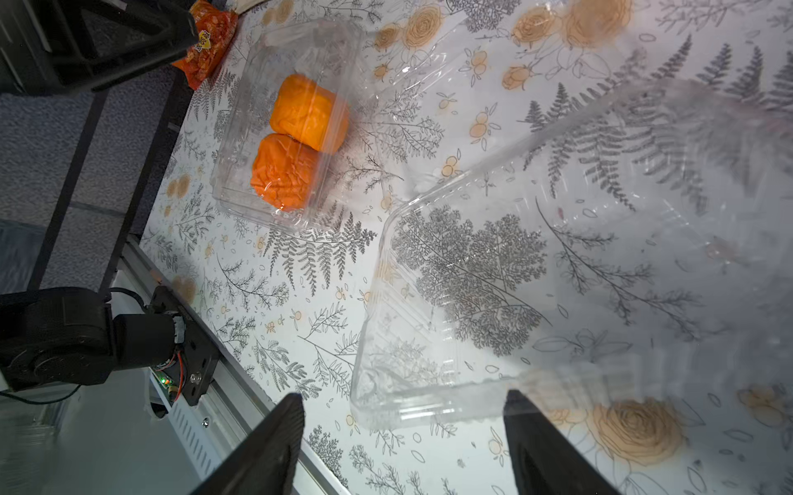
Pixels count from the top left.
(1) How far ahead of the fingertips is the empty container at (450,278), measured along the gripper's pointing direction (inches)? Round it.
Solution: 5
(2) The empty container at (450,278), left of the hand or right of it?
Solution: right
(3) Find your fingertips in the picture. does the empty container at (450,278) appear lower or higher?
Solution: higher
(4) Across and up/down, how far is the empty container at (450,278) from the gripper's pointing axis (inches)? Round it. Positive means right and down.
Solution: 1, 1
